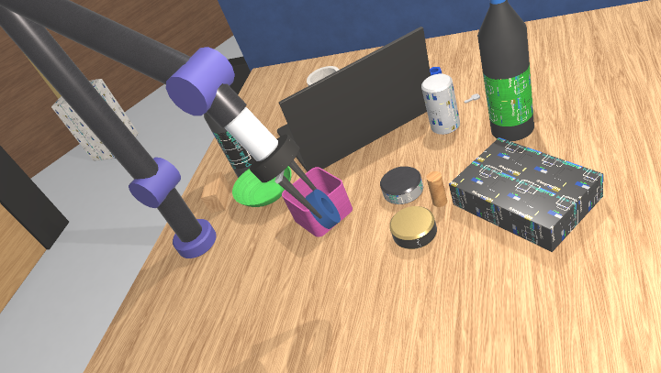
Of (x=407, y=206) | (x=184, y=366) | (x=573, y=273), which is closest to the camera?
(x=573, y=273)

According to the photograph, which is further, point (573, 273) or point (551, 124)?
point (551, 124)

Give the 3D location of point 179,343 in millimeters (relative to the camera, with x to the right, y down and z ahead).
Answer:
(-284, 295, 1021)

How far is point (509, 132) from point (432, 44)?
1.630ft

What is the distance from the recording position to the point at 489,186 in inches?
39.01

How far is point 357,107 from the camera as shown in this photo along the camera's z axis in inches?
47.50

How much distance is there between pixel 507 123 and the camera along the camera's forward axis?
1117 mm

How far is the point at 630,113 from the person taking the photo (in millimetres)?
1101

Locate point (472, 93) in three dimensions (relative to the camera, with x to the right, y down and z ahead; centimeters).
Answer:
(33.8, -22.4, 131.1)

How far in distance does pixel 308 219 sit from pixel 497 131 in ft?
1.434

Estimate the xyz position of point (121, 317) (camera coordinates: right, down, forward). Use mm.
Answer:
(-430, 270, 1118)

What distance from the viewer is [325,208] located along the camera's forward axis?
885 mm

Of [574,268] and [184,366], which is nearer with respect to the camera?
[574,268]

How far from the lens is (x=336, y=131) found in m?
1.220

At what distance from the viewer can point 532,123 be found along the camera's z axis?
1.139 m

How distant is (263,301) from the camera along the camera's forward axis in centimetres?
103.4

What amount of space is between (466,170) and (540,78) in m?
0.393

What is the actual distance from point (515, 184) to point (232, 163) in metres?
0.652

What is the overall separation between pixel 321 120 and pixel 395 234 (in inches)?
12.61

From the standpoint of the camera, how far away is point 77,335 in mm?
2464

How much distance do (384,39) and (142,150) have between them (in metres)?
0.834

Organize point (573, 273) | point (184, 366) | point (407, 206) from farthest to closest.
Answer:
1. point (407, 206)
2. point (184, 366)
3. point (573, 273)
